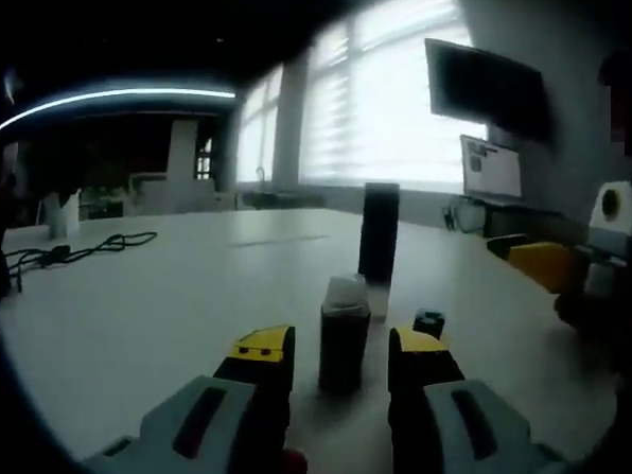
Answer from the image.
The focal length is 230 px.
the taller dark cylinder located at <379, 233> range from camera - 0.184 m.
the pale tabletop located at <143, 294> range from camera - 0.225 m.
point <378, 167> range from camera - 1.439 m.
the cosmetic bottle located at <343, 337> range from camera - 0.102 m.
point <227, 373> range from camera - 0.068 m.
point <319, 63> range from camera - 1.801 m.
